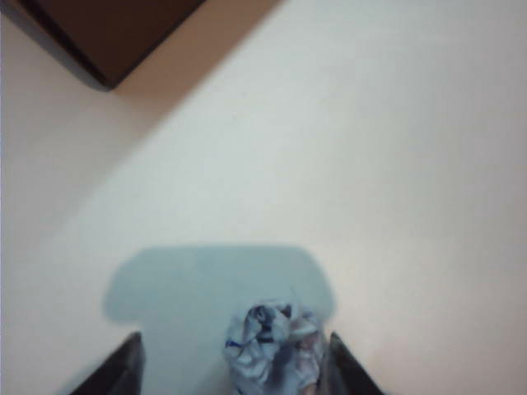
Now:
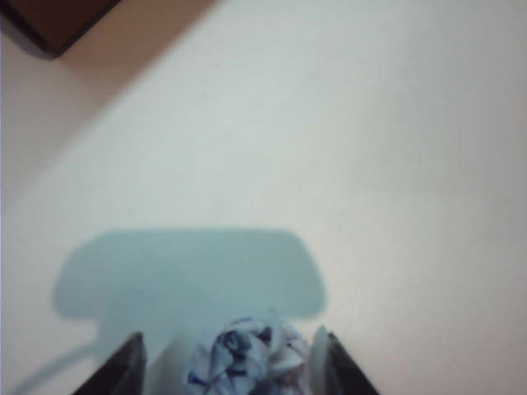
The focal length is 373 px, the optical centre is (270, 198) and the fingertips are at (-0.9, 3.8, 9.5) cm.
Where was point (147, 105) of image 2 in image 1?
[187, 128]
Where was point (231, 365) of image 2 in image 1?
[260, 333]
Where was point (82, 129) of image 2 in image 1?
[133, 149]
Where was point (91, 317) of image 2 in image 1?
[136, 320]
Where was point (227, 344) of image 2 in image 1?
[257, 316]
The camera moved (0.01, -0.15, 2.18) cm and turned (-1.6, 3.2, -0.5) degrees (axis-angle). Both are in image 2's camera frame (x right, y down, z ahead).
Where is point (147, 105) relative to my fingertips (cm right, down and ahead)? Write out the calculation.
In image 1: (187, 128)
Lens distortion: small
Corrected for the turn = (187, 128) rotated by (1.6, -3.2, 0.5) degrees = (165, 115)
Shift in x = 165 − 147 = 18 px
Pixels from centre = 165 − 270 = -105 px
Depth = (focal length × move right − pixels from centre × move ahead) ÷ shift = (373 × 0.01 − (-105) × 2.18) ÷ 18 = (3.73 − (-228.9)) ÷ 18 = 232.63 ÷ 18 = 12.9 cm
Right of the camera = (x − centre x) × depth ÷ focal length = (147 − 270) × 12.9 ÷ 373 = -4.3 cm
Down from the camera = (y − centre y) × depth ÷ focal length = (105 − 198) × 12.9 ÷ 373 = -3.2 cm
Offset = (right, down, depth) − fingertips = (-4.3, -3.2, 12.9) − (-0.9, 3.8, 9.5) = (-3.4, -7.0, 3.4) cm
Between the fingers? no
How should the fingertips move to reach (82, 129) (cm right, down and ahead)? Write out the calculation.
In image 1: (133, 149)
Lens distortion: small
Corrected for the turn = (133, 149) rotated by (1.6, -3.2, 0.5) degrees = (109, 136)
Shift in x = 109 − 82 = 27 px
Pixels from centre = 109 − 270 = -161 px
Depth = (focal length × move right − pixels from centre × move ahead) ÷ shift = (373 × 0.01 − (-161) × 2.18) ÷ 27 = (3.73 − (-350.98)) ÷ 27 = 354.71 ÷ 27 = 13.1 cm
Right of the camera = (x − centre x) × depth ÷ focal length = (82 − 270) × 13.1 ÷ 373 = -6.6 cm
Down from the camera = (y − centre y) × depth ÷ focal length = (129 − 198) × 13.1 ÷ 373 = -2.4 cm
Offset = (right, down, depth) − fingertips = (-6.6, -2.4, 13.1) − (-0.9, 3.8, 9.5) = (-5.7, -6.2, 3.6) cm
Between the fingers? no
